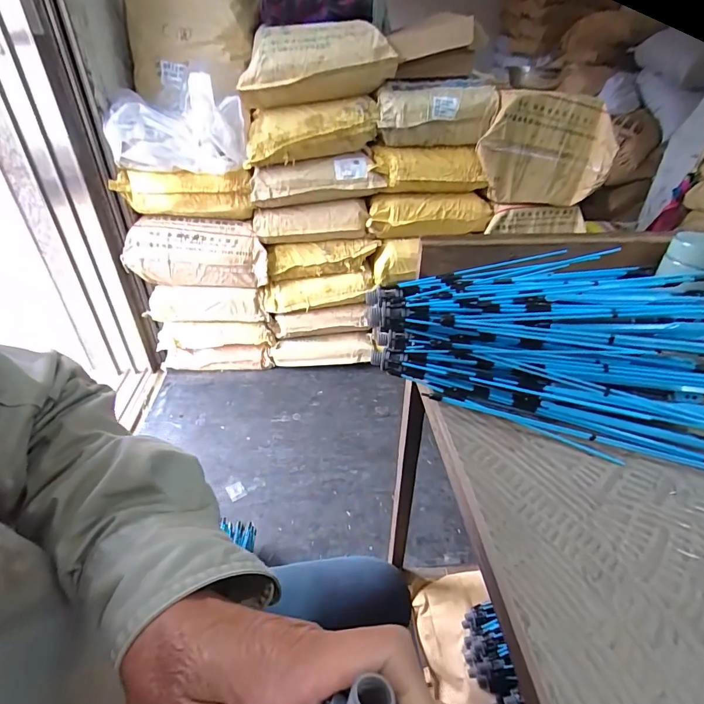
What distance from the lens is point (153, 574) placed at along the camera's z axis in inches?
7.10

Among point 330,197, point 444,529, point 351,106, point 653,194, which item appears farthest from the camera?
point 653,194

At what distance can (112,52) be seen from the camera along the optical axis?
1.267 meters

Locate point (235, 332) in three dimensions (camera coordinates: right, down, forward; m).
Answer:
(-0.437, -0.074, 1.514)

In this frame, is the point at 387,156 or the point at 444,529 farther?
the point at 387,156

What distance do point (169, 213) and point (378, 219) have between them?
680 millimetres

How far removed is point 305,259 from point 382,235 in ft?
0.924

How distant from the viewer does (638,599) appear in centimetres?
24.7

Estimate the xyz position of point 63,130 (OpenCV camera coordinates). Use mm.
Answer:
(-815, -627, 1139)

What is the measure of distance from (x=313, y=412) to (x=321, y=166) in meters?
0.814

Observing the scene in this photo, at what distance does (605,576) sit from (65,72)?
5.035 feet

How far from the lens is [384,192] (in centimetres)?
135.8

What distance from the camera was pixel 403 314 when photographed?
0.378 meters

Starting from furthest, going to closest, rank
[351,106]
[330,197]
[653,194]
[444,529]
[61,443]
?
[653,194] → [330,197] → [351,106] → [444,529] → [61,443]

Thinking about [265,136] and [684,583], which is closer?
[684,583]

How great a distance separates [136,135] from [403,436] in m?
1.143

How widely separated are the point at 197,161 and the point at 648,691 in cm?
139.7

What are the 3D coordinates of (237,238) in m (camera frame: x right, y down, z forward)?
(-0.388, -0.386, 1.366)

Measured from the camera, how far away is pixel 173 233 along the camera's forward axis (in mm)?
1325

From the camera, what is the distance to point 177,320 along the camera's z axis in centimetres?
146.0

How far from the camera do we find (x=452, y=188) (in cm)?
134.9

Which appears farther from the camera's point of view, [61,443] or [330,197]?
[330,197]

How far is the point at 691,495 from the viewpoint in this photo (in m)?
0.310
